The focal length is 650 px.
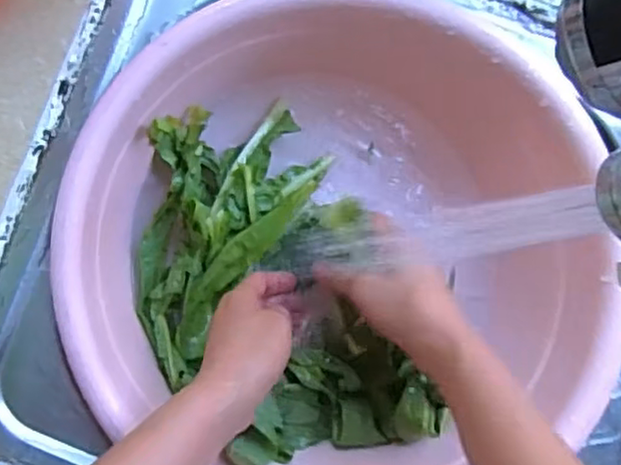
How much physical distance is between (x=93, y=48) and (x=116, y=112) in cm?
4.9

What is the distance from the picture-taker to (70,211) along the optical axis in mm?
396

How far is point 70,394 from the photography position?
0.40 metres

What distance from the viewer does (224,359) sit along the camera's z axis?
1.321ft

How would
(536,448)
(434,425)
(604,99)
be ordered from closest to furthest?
(604,99), (536,448), (434,425)

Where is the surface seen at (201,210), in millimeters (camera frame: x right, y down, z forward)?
(-84, -17, 472)

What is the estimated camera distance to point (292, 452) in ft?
1.63

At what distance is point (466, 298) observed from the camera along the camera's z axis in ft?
1.87

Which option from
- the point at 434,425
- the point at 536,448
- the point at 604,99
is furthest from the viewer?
the point at 434,425

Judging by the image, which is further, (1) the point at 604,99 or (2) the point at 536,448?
(2) the point at 536,448

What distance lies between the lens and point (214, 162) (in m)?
0.51

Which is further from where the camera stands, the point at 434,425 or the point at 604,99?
the point at 434,425

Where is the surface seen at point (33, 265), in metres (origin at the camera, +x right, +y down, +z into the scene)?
(-0.183, 0.022, 0.398)

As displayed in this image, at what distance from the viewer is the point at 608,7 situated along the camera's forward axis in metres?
0.26

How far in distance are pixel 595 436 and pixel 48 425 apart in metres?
0.35

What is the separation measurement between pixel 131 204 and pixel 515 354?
29.9 cm

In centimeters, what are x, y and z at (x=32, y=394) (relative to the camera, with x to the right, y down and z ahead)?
(-18.1, 10.5, 39.9)

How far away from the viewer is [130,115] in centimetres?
41.7

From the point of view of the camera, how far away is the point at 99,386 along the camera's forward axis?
0.40 meters

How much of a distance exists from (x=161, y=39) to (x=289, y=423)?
29.5 centimetres

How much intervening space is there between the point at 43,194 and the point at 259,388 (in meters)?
0.18
